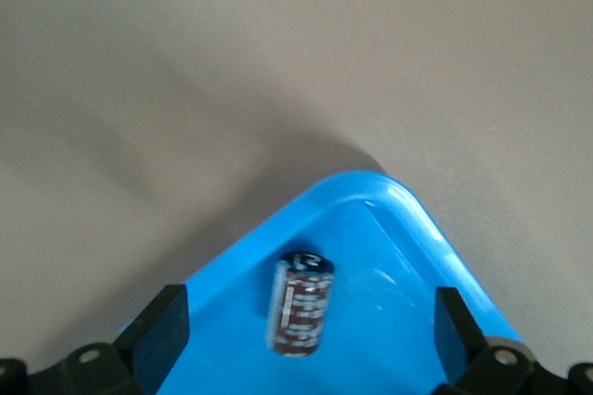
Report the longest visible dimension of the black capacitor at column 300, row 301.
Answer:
0.051 meters
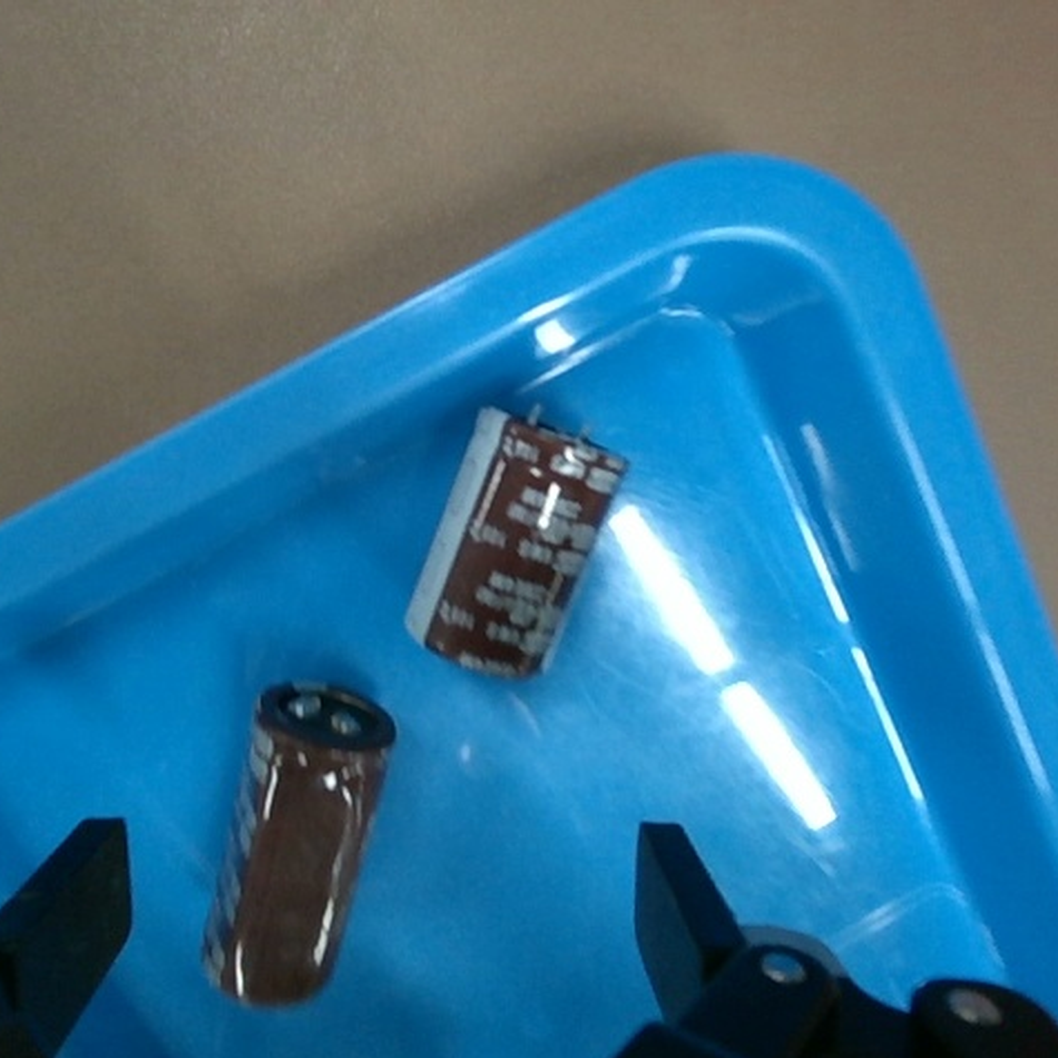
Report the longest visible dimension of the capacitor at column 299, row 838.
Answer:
0.065 meters
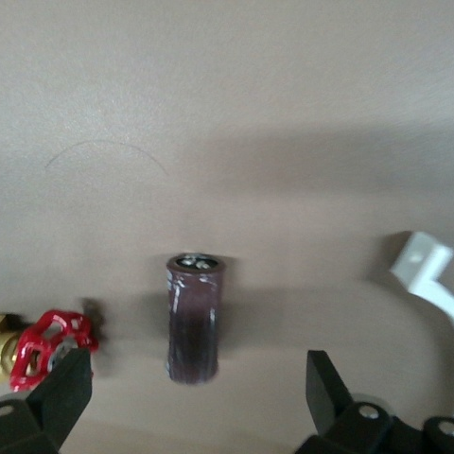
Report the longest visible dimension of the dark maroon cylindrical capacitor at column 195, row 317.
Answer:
0.066 meters
